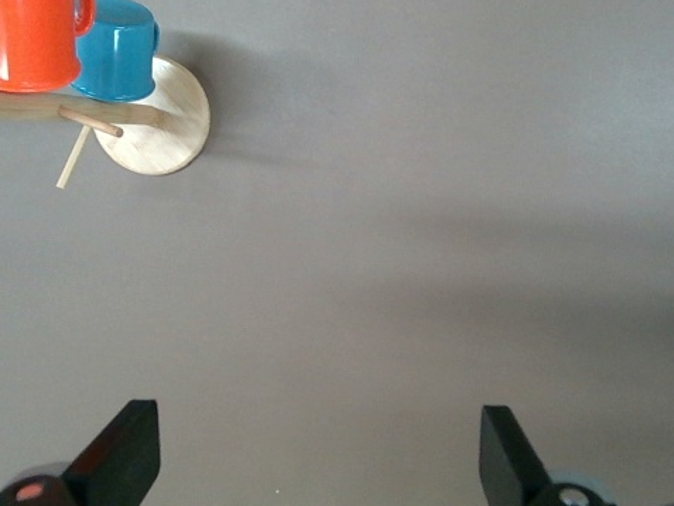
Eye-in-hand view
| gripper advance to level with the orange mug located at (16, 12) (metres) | 0.17 |
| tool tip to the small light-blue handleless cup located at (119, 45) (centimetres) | 40 |
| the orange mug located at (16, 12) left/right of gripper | left |
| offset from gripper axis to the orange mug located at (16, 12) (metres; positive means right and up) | [-0.19, 0.17] |
